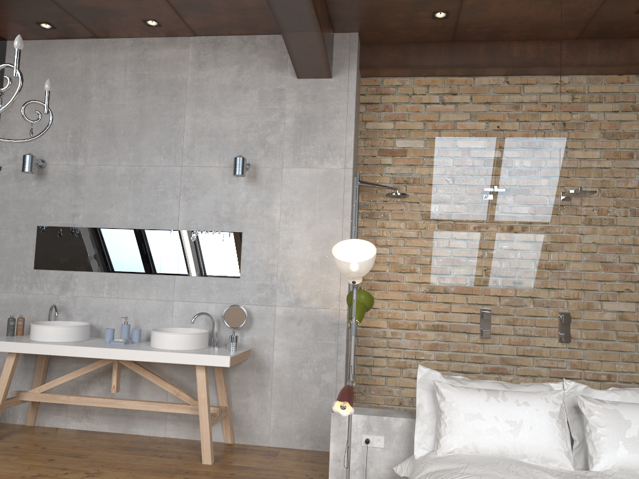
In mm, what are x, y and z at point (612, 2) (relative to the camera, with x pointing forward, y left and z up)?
(3648, -1931, 1565)

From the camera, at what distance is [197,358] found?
12.9ft

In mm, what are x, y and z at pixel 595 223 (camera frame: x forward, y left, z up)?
(3554, -1769, 102)

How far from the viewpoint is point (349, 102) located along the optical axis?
385 centimetres

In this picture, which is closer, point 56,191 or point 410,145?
point 410,145

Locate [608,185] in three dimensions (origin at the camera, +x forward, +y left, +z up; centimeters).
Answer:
(356, -186, 35)

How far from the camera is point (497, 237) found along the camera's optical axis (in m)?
3.63

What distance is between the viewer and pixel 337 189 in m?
4.46

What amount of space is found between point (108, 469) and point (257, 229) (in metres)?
2.03

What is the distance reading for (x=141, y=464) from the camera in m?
3.82

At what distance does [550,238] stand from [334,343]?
1.78 metres

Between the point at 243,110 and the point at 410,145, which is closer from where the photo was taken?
the point at 410,145

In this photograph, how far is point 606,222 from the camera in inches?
140

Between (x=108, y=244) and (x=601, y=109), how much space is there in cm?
389

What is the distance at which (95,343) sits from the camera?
4.27 m

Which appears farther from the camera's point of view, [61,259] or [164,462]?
[61,259]

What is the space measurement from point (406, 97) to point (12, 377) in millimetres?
3621

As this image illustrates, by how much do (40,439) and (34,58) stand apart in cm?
325

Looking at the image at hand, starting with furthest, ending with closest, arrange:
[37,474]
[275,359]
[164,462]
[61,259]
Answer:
[61,259] → [275,359] → [164,462] → [37,474]

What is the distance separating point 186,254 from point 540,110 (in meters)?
2.90

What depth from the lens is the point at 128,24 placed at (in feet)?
14.9

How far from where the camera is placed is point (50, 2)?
13.9ft

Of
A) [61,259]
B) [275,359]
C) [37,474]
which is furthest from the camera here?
[61,259]
